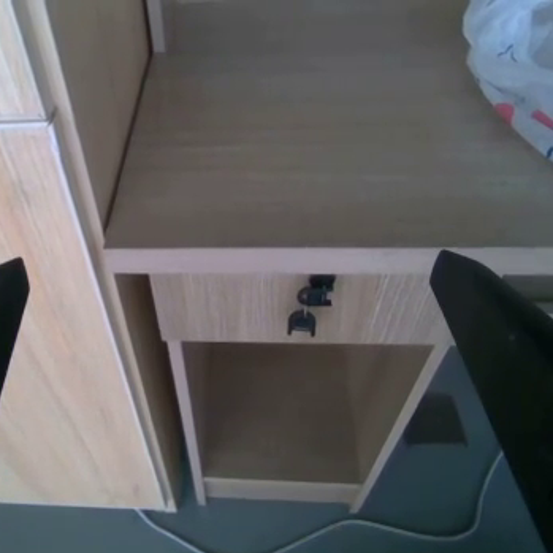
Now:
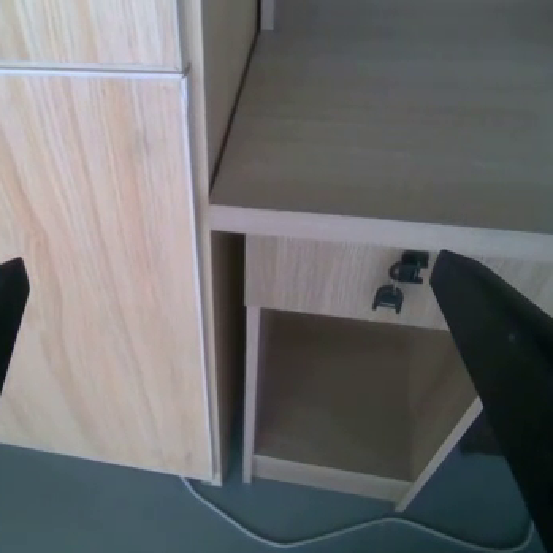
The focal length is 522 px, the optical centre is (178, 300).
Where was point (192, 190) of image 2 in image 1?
[83, 236]
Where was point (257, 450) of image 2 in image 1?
[206, 473]
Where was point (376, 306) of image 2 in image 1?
[291, 330]
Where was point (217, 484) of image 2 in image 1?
[171, 510]
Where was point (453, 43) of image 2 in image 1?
[343, 54]
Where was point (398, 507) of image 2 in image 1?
[352, 509]
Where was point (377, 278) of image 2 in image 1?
[288, 304]
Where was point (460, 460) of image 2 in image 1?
[403, 455]
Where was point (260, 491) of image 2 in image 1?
[217, 512]
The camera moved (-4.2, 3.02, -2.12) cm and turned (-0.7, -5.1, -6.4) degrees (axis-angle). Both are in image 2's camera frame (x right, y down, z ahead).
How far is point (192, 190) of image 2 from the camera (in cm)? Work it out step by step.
In image 1: (83, 236)
Lens distortion: small
Without the rotation = (83, 236) rotated by (0.7, 5.1, 6.4) degrees = (138, 223)
Parallax in x = 138 - 192 = -54 px
Pixels from centre = 138 - 178 = -40 px
Depth = (focal length * move right - pixels from centre * move ahead) / parallax = (522 * (-4.2) - (-40) * (-2.12)) / (-54) = (-2192.4 - 84.8) / (-54) = -2277.2 / (-54) = 42.2 cm
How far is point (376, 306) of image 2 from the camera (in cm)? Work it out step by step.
In image 1: (291, 330)
Lens distortion: small
Without the rotation = (291, 330) rotated by (0.7, 5.1, 6.4) degrees = (337, 340)
Parallax in x = 337 - 376 = -39 px
Pixels from centre = 337 - 178 = 159 px
Depth = (focal length * move right - pixels from centre * move ahead) / parallax = (522 * (-4.2) - 159 * (-2.12)) / (-39) = (-2192.4 - (-337.08)) / (-39) = -1855.32 / (-39) = 47.6 cm
